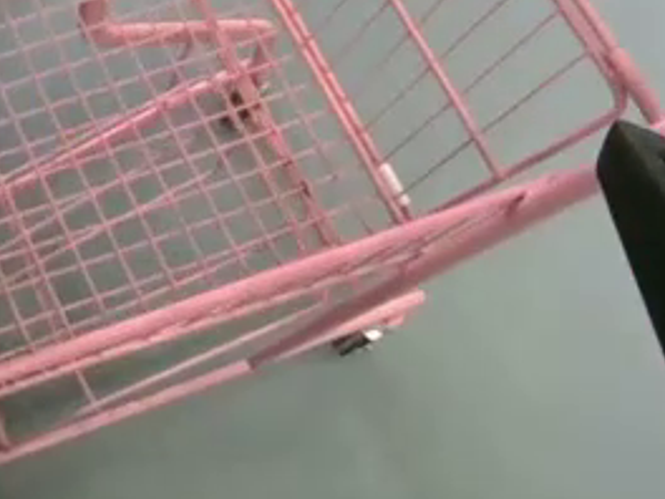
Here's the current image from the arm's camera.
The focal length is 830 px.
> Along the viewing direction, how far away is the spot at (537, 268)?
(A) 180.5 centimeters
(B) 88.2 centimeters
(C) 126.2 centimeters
C
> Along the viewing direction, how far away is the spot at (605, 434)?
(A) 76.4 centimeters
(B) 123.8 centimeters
B
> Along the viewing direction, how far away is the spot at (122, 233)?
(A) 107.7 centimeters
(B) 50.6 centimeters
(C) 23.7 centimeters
A
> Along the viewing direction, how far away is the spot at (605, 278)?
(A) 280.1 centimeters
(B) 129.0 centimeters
B
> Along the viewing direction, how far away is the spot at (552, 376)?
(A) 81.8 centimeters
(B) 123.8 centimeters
B
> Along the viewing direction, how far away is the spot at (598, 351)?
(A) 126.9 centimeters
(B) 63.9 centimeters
A
